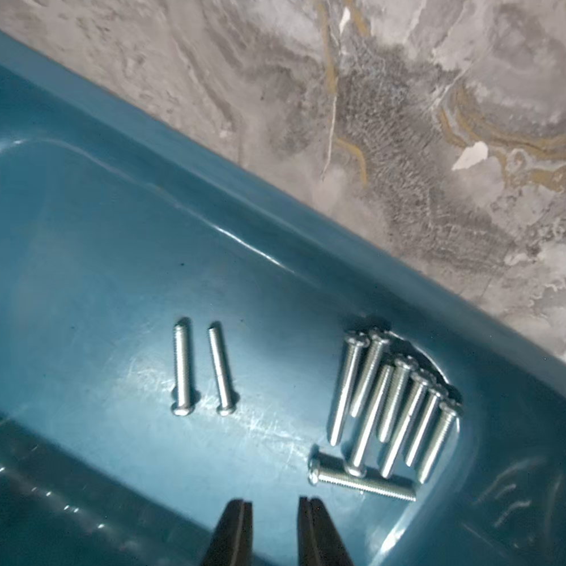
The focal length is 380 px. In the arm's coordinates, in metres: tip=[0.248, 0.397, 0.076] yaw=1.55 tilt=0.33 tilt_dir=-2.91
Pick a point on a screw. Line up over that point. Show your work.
Screw: at (324, 475)
Going straight down, the gripper lands at: (296, 413)
Gap right in the image ≈ 0.011 m
Gap up in the image ≈ -0.024 m
Image right, in the arm's axes = (cos(yaw), sin(yaw)) = (cos(1.55), sin(1.55)) = (0.021, 1.000)
Image up, in the arm's axes = (-sin(yaw), cos(yaw)) = (-1.000, 0.021)
Move = gap right × image right + gap up × image up = 0.011 × (0.021, 1.000) + (-0.024) × (-1.000, 0.021) = (0.024, 0.010) m
Goal = tip + move = (0.248, 0.397) + (0.024, 0.010) = (0.272, 0.407) m
Distance to move = √(0.024² + 0.010²) = 0.026 m
Lined up already (within 0.02 m)? 0.026 ≥ 0.02, so no
